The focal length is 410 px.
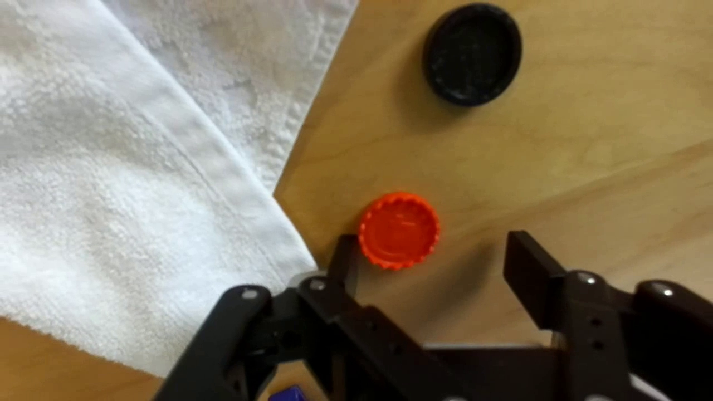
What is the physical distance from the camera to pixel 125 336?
137mm

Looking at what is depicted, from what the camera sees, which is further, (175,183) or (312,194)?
(312,194)

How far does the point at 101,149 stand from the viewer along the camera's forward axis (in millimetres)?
123

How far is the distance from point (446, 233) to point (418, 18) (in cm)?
8.1

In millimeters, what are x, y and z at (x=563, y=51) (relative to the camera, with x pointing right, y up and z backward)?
(70, 51, -139)

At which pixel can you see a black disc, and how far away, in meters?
(473, 55), 0.130 meters

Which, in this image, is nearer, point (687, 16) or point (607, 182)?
point (687, 16)

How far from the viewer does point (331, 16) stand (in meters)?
0.110

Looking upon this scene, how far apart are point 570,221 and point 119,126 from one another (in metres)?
0.168

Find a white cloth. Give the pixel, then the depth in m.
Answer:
(140,195), 0.128 m

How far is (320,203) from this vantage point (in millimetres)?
153

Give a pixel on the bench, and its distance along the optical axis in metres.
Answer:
(613, 112), 0.150 metres

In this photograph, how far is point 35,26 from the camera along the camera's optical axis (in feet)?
0.325

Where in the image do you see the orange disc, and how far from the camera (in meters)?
(399, 231), 0.156 meters

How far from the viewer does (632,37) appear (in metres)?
0.139

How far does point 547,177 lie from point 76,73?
15.8 centimetres

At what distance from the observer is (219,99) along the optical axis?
0.127 m

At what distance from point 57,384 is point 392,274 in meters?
0.152

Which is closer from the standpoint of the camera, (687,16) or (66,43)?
(66,43)

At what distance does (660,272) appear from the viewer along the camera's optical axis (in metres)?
0.188

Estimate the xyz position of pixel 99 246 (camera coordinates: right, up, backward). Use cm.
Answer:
(-8.3, -1.4, -13.0)
